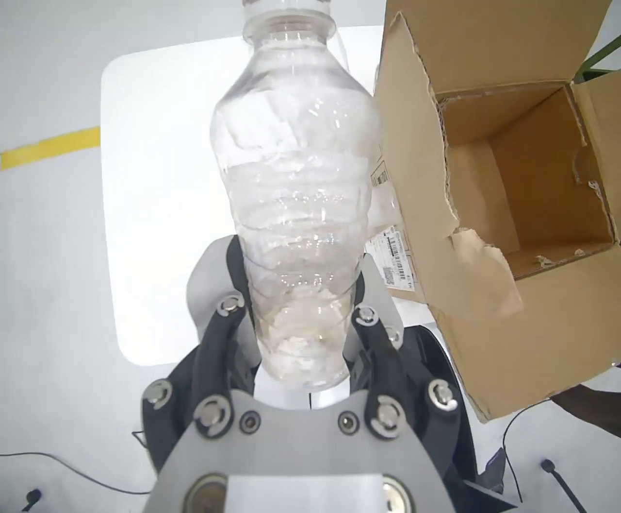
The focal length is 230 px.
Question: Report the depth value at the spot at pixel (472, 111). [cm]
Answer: 31.9 centimetres.

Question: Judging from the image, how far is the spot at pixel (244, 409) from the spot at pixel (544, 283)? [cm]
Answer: 34.4 centimetres.

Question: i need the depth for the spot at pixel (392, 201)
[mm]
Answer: 261 millimetres.

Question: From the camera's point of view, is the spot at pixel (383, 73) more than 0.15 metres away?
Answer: Yes.

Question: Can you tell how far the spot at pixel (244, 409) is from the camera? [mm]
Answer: 61 millimetres.

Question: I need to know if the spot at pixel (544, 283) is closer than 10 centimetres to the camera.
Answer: No.

